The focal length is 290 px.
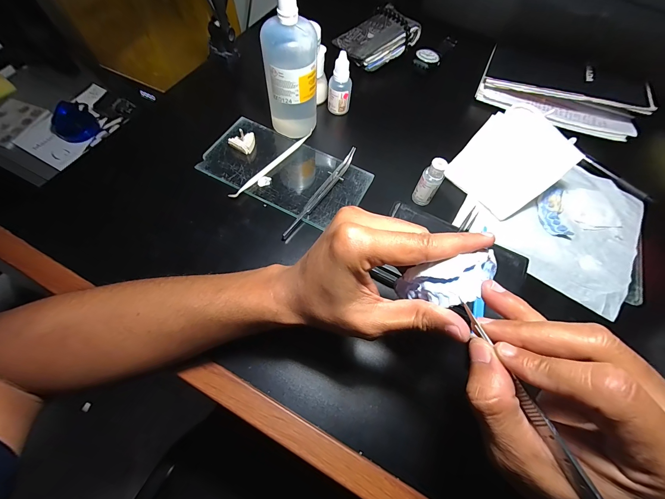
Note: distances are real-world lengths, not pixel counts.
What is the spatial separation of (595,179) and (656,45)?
8.78 inches

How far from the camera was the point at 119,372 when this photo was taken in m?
0.227

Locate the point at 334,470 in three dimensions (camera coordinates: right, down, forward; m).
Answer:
(0.001, 0.175, 0.231)

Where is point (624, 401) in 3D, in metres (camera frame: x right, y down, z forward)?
(0.114, 0.059, 0.113)

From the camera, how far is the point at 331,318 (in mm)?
196

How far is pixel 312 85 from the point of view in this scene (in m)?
0.336

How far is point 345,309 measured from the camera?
0.627 ft

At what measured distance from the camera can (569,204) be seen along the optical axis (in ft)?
1.140

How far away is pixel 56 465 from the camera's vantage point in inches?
29.71

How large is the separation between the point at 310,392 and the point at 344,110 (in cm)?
35.8

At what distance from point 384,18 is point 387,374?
0.505 metres

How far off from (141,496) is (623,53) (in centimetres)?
103.3

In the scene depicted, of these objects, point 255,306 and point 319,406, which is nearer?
point 255,306

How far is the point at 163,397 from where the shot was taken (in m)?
0.918

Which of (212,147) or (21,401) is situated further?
(212,147)

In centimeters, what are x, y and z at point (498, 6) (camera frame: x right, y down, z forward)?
(27.2, -39.7, 47.7)

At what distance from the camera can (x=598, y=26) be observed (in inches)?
16.84

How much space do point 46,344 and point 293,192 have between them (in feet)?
0.819

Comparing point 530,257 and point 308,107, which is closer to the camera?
point 530,257

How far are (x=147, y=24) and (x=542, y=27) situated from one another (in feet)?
2.070

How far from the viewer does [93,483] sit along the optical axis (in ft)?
2.661

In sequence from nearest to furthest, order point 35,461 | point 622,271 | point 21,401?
point 21,401
point 622,271
point 35,461

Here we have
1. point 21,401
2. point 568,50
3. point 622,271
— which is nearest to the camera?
point 21,401
